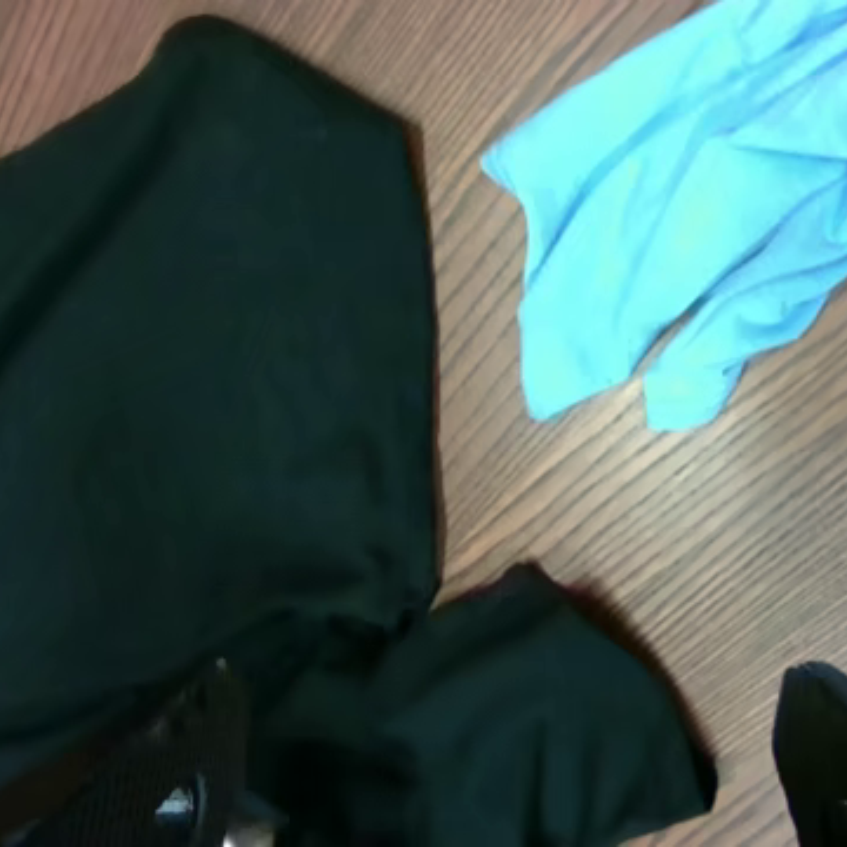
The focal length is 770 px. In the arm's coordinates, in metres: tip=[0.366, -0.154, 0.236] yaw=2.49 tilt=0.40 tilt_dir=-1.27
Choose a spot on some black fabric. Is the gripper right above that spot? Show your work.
Black fabric: pixel (130, 467)
Spot straight below the gripper: (695, 398)
Gap right in the image ≈ -0.318 m
Gap up in the image ≈ -0.063 m
Image right, in the arm's axes = (cos(yaw), sin(yaw)) = (cos(2.49), sin(2.49)) = (-0.795, 0.606)
Image up, in the arm's axes = (-sin(yaw), cos(yaw)) = (-0.606, -0.795)
Move = gap right × image right + gap up × image up = -0.318 × (-0.795, 0.606) + (-0.063) × (-0.606, -0.795) = (0.291, -0.143) m
Goal = tip + move = (0.366, -0.154) + (0.291, -0.143) = (0.657, -0.297) m
Length of the move = √(0.291² + (-0.143)²) = 0.324 m
Lined up (within 0.02 m)? 0.324 ≥ 0.02, so no
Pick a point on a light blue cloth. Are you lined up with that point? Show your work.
Light blue cloth: pixel (815, 132)
Spot straight below the gripper: (695, 398)
Gap right in the image ≈ 0.037 m
Gap up in the image ≈ 0.097 m
Image right, in the arm's axes = (cos(yaw), sin(yaw)) = (cos(2.49), sin(2.49)) = (-0.795, 0.606)
Image up, in the arm's axes = (-sin(yaw), cos(yaw)) = (-0.606, -0.795)
Move = gap right × image right + gap up × image up = 0.037 × (-0.795, 0.606) + 0.097 × (-0.606, -0.795) = (-0.088, -0.055) m
Goal = tip + move = (0.366, -0.154) + (-0.088, -0.055) = (0.278, -0.209) m
Length of the move = √((-0.088)² + (-0.055)²) = 0.104 m
Lined up (within 0.02 m)? 0.104 ≥ 0.02, so no
